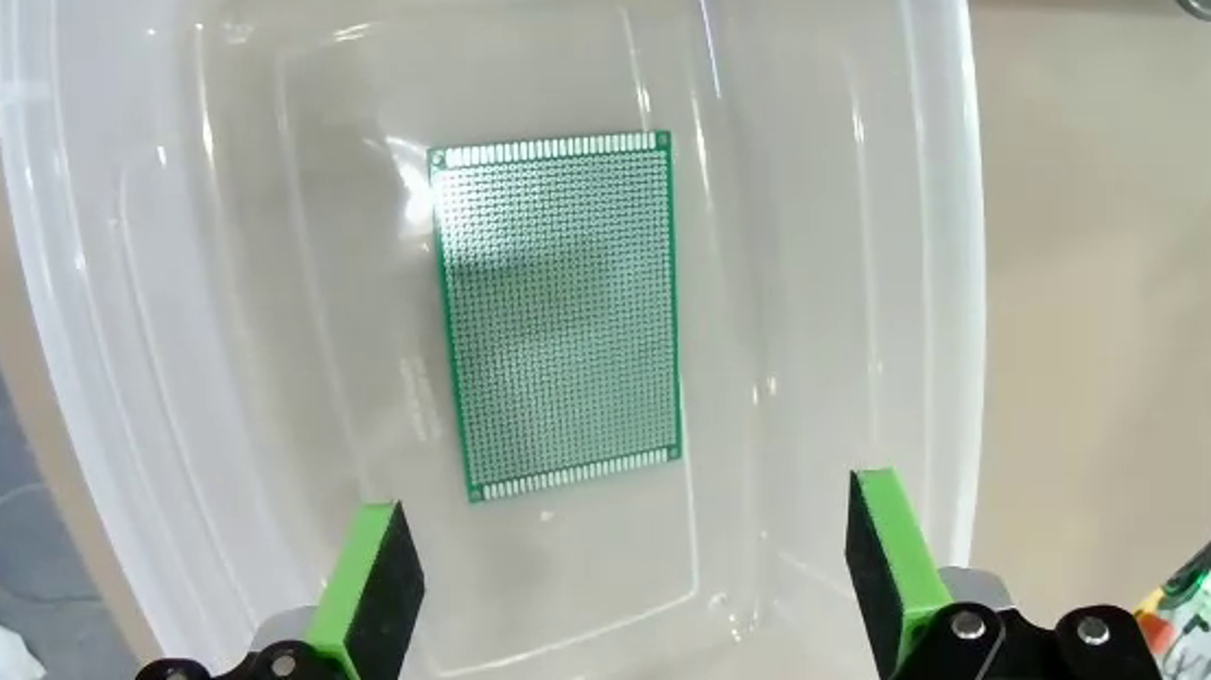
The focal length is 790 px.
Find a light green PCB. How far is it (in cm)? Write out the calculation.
Position in the image: (558, 320)
Edges: (549, 139), (578, 479)
Size in the image = √((578 - 549)² + (479 - 139)²) = 341 px
Real size ≈ 12.1 cm
Distance from the camera = focal length · real size / size in the image = 790 · 12.1 / 341 = 28.0 cm
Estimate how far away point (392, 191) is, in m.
0.240
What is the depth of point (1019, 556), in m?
0.392
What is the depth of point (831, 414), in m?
0.268
